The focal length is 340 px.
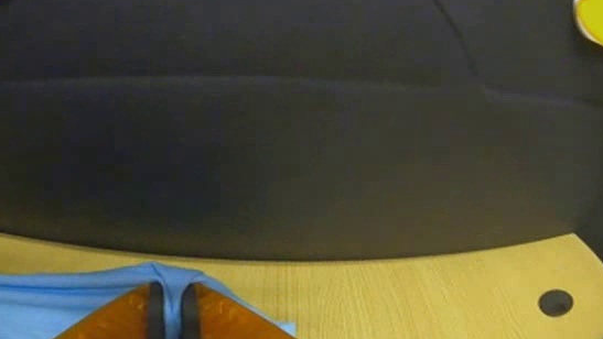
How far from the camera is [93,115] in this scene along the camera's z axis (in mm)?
199

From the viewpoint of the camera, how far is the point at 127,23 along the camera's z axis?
162 mm

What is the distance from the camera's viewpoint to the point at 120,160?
0.230 m

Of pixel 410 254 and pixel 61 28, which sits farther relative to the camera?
pixel 410 254

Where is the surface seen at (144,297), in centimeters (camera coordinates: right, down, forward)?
(-5.8, 6.0, 11.5)

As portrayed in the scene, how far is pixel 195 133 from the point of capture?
8.85 inches

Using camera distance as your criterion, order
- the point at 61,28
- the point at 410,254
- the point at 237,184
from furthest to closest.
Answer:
1. the point at 410,254
2. the point at 237,184
3. the point at 61,28

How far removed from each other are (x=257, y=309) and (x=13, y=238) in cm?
32.1

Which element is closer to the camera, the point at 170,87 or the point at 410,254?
the point at 170,87

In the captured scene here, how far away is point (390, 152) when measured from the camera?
0.261 m

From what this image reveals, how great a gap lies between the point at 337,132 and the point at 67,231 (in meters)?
0.297

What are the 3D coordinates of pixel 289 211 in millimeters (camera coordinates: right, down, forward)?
(-10, 41, 292)

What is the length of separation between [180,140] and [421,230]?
0.271 metres

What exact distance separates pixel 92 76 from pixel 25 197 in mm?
181

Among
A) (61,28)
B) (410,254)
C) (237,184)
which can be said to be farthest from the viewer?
(410,254)

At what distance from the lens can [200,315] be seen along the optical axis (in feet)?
0.351

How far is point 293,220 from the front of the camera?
30.2 cm

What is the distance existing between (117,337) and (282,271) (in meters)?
0.275

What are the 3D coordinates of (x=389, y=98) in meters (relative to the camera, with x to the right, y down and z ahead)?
(0.069, -0.055, 0.231)

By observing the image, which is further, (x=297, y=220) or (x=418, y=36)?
(x=297, y=220)

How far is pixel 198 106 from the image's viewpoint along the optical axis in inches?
8.32

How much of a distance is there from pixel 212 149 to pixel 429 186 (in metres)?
0.202

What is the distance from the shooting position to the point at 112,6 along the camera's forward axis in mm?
152
